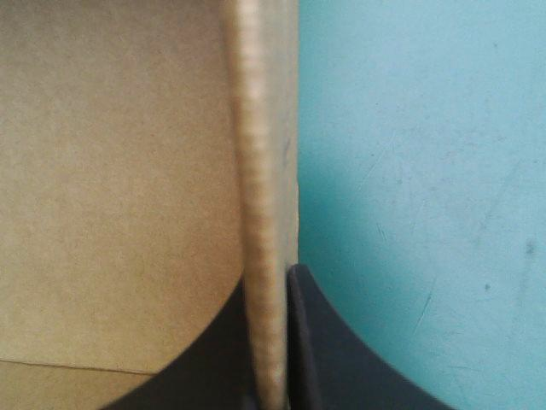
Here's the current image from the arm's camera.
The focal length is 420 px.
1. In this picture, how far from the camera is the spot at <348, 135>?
approximately 12.5 inches
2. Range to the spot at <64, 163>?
approximately 6.8 inches
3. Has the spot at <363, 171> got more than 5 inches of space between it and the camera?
yes
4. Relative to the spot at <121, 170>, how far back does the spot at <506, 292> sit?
approximately 4.2 inches
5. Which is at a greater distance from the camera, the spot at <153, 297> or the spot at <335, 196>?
the spot at <335, 196>
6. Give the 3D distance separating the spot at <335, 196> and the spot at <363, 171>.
approximately 1.1 inches
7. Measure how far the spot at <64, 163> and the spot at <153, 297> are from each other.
approximately 2.6 inches
